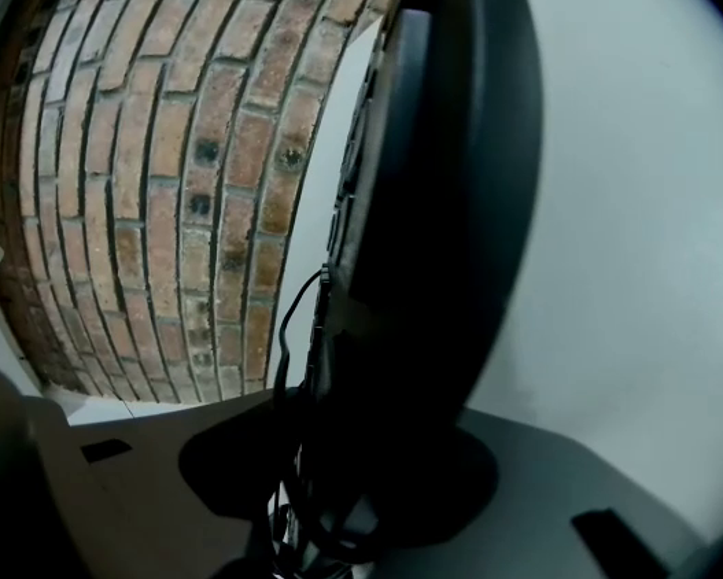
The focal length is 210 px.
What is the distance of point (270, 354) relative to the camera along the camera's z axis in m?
0.40

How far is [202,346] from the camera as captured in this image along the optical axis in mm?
322

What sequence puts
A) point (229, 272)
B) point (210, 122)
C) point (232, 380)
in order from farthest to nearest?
point (232, 380) → point (229, 272) → point (210, 122)

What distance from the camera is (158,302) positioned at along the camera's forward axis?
0.816 ft

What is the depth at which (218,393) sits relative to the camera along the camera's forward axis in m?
0.39

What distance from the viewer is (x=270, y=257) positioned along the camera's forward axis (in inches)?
12.10

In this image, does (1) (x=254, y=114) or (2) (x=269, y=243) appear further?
(2) (x=269, y=243)

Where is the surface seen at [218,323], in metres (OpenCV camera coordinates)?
(-0.252, 0.062, 0.317)

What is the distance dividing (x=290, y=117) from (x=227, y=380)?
20.18 inches

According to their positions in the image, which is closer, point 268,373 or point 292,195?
point 292,195

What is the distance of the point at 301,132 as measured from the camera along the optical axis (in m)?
0.24

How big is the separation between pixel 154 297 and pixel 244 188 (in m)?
0.23

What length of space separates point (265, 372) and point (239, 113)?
1.587 feet

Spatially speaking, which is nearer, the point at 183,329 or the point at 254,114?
the point at 254,114

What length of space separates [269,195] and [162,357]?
0.37m

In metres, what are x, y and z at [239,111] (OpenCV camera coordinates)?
(-0.150, -0.228, 0.188)

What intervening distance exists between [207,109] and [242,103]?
0.04 m

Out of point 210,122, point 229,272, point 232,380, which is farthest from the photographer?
point 232,380

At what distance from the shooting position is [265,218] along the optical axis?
27.5cm

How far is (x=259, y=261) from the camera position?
302 mm

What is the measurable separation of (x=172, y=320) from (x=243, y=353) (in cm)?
15.2

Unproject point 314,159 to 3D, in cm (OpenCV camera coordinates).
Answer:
(-6.4, -18.7, 26.4)

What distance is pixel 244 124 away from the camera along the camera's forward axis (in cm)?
19.9
